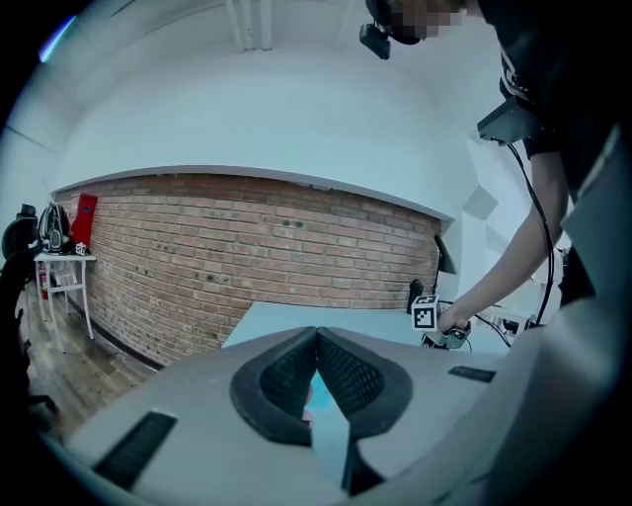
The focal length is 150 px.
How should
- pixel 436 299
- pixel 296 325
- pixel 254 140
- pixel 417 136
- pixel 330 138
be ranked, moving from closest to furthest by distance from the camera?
pixel 436 299 → pixel 296 325 → pixel 254 140 → pixel 330 138 → pixel 417 136

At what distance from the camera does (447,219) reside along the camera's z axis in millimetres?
877

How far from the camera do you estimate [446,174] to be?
2.745 feet

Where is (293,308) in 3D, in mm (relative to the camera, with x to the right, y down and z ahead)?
(-110, 299, 741)

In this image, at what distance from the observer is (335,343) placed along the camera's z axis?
8.4 cm

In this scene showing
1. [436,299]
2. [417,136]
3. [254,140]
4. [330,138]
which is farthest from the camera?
[417,136]

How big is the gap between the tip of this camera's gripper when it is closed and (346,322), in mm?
610

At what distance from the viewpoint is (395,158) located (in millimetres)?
763

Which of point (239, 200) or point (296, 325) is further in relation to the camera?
point (239, 200)

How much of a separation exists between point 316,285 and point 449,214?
1.042 meters

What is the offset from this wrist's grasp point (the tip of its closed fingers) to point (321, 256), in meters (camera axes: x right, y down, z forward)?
(0.028, -0.024, 0.714)

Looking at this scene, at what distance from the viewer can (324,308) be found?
2.600 feet

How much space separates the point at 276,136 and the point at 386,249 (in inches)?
35.94

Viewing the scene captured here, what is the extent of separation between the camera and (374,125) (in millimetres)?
751

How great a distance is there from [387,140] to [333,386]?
3.713 feet

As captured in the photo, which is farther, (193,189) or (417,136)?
(417,136)

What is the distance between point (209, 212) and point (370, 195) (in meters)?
0.927

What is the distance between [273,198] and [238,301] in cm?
60.8

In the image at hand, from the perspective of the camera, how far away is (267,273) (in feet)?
2.553

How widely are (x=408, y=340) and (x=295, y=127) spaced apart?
114.6 cm

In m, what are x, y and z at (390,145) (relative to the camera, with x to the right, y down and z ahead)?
(0.472, -0.660, 0.761)

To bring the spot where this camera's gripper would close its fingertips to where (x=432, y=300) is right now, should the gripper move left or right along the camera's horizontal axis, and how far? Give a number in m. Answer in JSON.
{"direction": "right", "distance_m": 0.288}

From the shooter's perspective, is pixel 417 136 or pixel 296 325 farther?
pixel 417 136

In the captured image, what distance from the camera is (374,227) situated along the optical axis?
87.7 cm

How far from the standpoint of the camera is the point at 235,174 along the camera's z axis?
2.320ft

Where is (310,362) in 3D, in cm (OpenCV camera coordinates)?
(-0.3, 8.1, 9.5)

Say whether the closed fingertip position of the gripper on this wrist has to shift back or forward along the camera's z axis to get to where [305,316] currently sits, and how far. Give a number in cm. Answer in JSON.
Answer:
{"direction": "forward", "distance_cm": 55.0}
